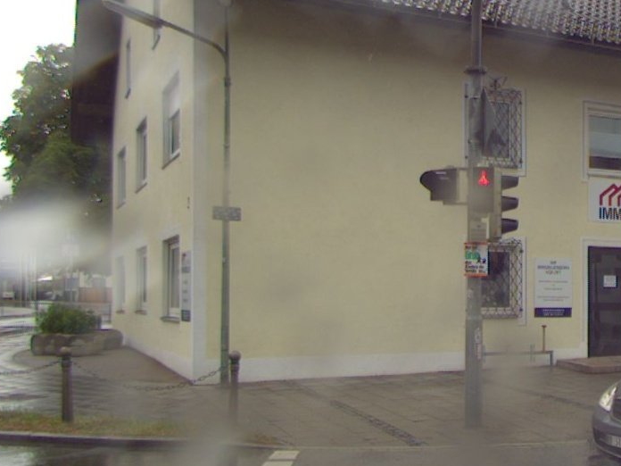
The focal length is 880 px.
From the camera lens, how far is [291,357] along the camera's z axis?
588 inches

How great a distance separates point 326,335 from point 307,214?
6.51 ft

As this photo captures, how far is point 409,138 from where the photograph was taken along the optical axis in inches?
621

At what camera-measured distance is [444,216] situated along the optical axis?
1591cm

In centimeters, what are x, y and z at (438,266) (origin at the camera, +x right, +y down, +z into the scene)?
(229, 57, 1580)

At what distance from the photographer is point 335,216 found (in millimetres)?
15320

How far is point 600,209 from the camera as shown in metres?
16.8

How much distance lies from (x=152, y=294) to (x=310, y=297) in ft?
14.5

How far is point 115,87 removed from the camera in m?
25.4

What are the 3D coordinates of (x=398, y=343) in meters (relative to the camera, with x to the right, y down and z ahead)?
(1.54, 1.86, 15.49)

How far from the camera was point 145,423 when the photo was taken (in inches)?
412

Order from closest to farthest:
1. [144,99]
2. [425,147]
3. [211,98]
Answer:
[211,98]
[425,147]
[144,99]

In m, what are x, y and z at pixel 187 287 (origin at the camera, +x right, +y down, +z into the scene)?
(-1.87, 0.84, 14.54)

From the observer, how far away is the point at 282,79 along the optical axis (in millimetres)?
15172

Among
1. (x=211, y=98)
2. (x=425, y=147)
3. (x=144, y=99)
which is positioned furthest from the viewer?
(x=144, y=99)

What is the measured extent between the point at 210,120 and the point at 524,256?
6.13 metres

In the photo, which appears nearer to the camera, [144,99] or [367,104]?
[367,104]

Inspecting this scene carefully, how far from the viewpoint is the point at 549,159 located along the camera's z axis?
653 inches

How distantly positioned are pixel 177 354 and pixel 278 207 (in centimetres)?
290

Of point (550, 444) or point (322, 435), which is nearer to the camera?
point (322, 435)

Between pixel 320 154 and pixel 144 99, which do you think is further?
pixel 144 99

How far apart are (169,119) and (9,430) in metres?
8.26

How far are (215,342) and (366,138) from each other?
4.18 metres
